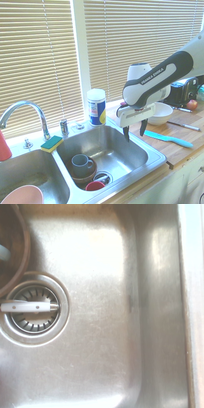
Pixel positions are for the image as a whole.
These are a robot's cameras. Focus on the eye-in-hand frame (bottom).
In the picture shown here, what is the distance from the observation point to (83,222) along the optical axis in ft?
1.269

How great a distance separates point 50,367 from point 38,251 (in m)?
0.172

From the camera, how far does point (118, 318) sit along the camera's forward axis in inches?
14.96

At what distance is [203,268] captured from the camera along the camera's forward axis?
21.0 cm

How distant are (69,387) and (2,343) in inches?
4.56

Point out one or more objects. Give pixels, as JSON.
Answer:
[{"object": "basin floor", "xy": [103, 288]}]

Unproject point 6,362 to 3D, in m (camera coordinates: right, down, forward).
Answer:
(-0.137, 0.081, 0.372)

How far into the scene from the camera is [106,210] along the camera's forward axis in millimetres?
386

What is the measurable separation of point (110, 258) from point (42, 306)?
0.401 feet

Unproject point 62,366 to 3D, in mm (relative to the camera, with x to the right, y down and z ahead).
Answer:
(-57, 87, 373)

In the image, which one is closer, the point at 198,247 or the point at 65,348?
the point at 198,247

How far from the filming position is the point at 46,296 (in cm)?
38.8

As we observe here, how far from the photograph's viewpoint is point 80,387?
14.62 inches

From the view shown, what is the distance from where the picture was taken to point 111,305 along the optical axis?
38.1 centimetres

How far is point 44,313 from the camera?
0.384m

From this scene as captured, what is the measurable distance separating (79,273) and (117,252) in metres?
0.066

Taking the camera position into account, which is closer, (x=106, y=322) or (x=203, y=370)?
(x=203, y=370)
